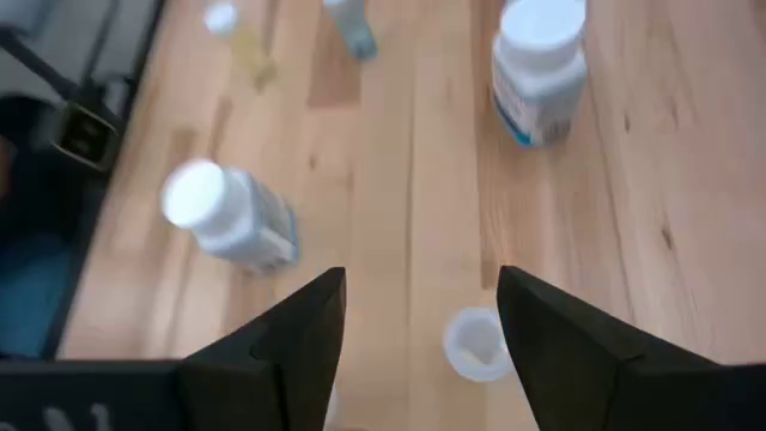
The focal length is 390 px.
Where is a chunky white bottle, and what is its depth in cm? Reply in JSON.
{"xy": [539, 58], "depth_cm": 18.6}
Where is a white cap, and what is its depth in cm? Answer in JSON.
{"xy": [474, 340], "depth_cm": 22.4}
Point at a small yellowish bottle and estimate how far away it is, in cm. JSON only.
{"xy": [224, 24], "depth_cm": 28.8}
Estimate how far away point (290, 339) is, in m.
0.066
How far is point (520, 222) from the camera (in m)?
0.241
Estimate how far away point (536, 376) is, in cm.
8.4
